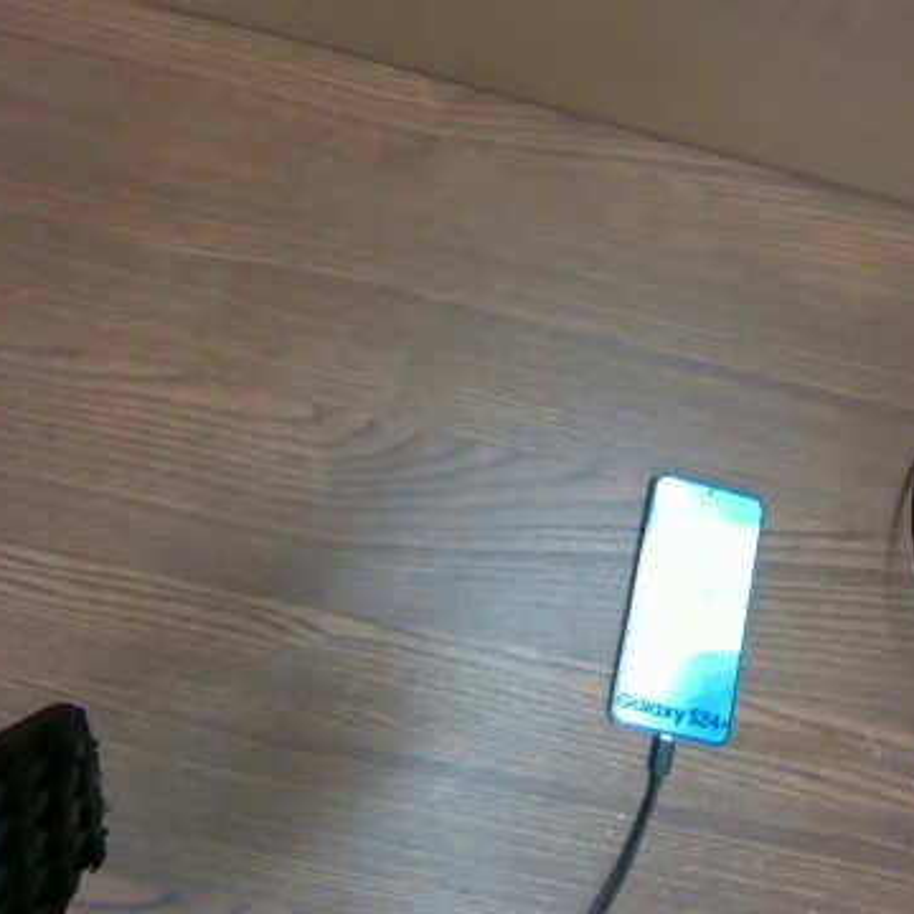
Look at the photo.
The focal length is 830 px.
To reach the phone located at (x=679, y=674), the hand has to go right.
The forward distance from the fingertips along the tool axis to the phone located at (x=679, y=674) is 13 in.
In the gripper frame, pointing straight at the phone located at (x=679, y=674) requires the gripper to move down.
